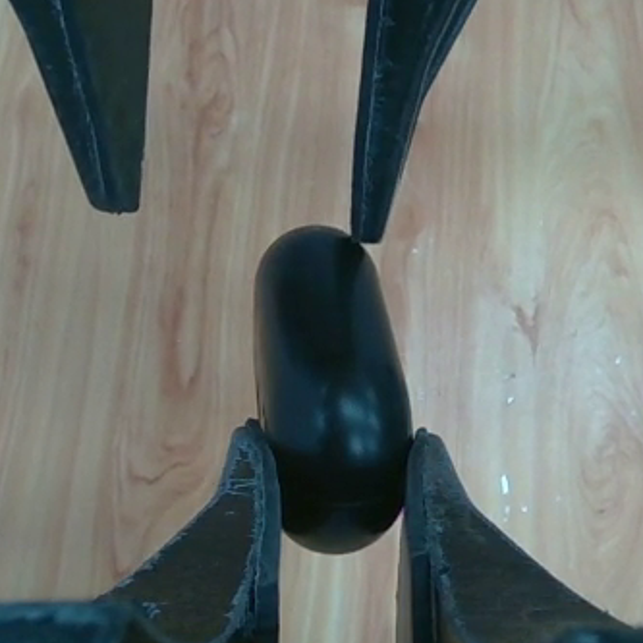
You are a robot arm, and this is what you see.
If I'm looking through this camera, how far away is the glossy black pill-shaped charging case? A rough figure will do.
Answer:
5 inches
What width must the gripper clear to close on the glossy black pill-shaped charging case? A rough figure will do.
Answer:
1 inch
